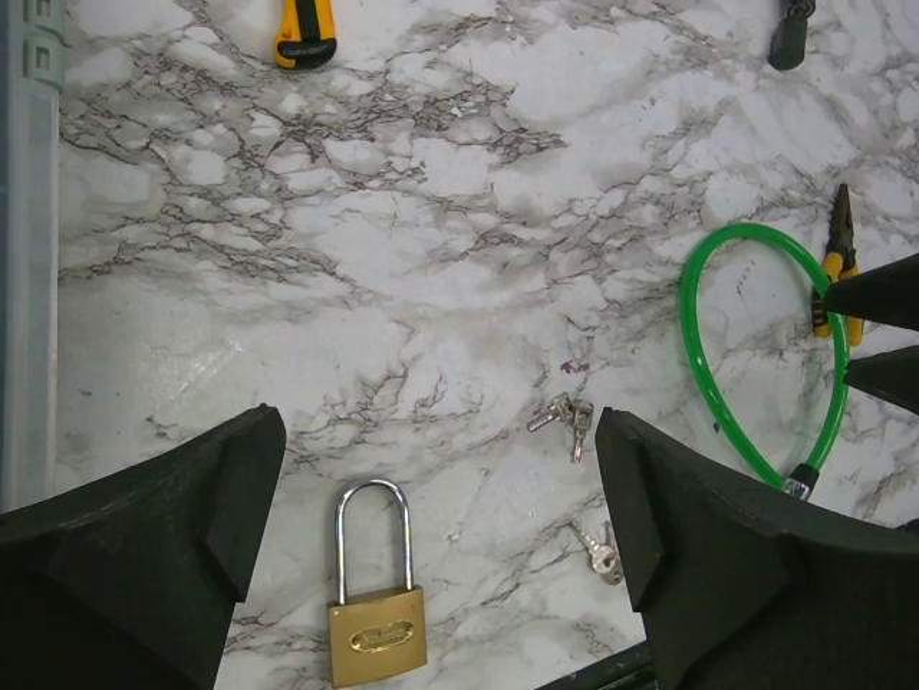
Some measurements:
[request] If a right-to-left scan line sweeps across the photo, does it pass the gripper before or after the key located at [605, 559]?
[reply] After.
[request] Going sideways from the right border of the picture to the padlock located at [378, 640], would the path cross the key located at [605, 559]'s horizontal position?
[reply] Yes.
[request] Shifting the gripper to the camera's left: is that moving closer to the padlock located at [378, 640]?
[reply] Yes.
